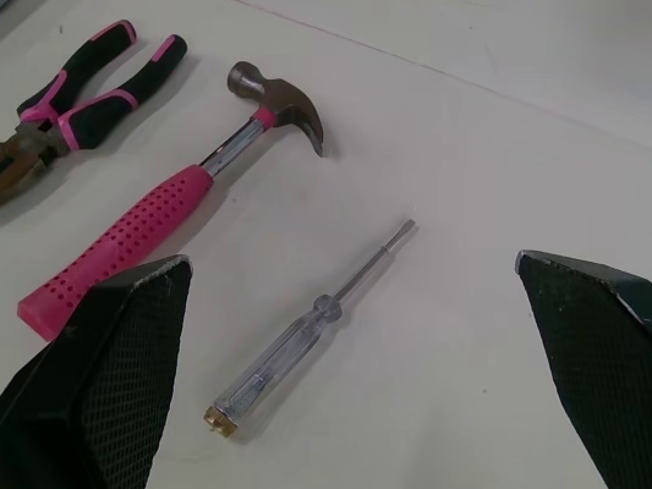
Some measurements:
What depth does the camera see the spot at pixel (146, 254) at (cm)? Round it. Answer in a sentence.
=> From where the picture was taken, the spot at pixel (146, 254) is about 21 cm away.
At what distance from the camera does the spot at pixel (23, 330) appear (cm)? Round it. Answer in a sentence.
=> Along the camera's viewing axis, the spot at pixel (23, 330) is 20 cm out.
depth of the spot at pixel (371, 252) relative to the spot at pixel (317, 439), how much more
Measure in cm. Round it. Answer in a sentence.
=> In this image, the spot at pixel (371, 252) is behind the spot at pixel (317, 439) by roughly 5 cm.
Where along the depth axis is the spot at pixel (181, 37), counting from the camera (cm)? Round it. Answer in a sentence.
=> As far as I can tell, the spot at pixel (181, 37) is 31 cm from the camera.
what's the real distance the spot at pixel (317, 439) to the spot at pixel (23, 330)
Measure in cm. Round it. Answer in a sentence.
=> The real-world distance between the spot at pixel (317, 439) and the spot at pixel (23, 330) is approximately 13 cm.
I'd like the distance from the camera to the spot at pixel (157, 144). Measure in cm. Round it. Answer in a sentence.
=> In camera coordinates, the spot at pixel (157, 144) has a depth of 26 cm.
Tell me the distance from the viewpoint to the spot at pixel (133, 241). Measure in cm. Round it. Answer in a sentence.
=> Seen from the camera, the spot at pixel (133, 241) lies at a depth of 21 cm.
